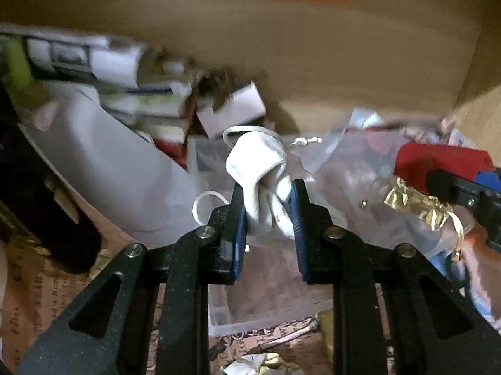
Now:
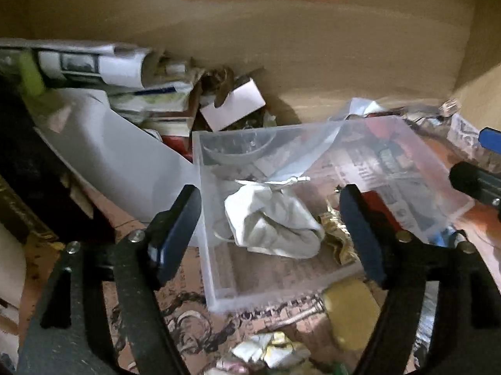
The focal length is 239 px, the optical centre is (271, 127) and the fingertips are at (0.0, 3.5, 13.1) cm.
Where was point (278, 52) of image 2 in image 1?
[281, 56]
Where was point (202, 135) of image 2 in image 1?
[198, 140]
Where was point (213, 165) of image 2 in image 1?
[207, 173]
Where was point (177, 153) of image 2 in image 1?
[170, 159]
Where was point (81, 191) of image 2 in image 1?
[66, 195]
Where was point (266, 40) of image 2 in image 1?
[270, 43]
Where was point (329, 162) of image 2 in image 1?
[326, 176]
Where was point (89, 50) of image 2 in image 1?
[82, 41]
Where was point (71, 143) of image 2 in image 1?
[57, 142]
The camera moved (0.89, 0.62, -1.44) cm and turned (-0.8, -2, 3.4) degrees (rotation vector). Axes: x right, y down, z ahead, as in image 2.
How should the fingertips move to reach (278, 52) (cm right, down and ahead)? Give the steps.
Same point in image 1: (281, 56)
Lens distortion: small
Without the rotation = (281, 56) rotated by (0.8, 2, -3.4) degrees = (285, 52)
Disparity in x = 285 - 278 = 7 px, too small to triangulate
Depth by eye ≈ 32.1 cm
Right of the camera ≈ 1.0 cm
Down from the camera ≈ -10.5 cm
Offset = (right, down, depth) - fingertips = (1.0, -10.5, 32.1) - (0.0, 3.5, 13.1) = (1.0, -14.0, 19.0) cm
Between the fingers? no
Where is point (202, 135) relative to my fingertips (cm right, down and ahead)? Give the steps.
Same point in image 1: (198, 140)
Lens distortion: small
Without the rotation = (198, 140) rotated by (0.8, 2, -3.4) degrees = (208, 141)
Disparity in x = 208 - 202 = 6 px, too small to triangulate
Depth by eye ≈ 22.7 cm
Right of the camera ≈ -6.7 cm
Down from the camera ≈ 0.8 cm
Offset = (right, down, depth) - fingertips = (-6.7, 0.8, 22.7) - (0.0, 3.5, 13.1) = (-6.7, -2.7, 9.6) cm
Between the fingers? no
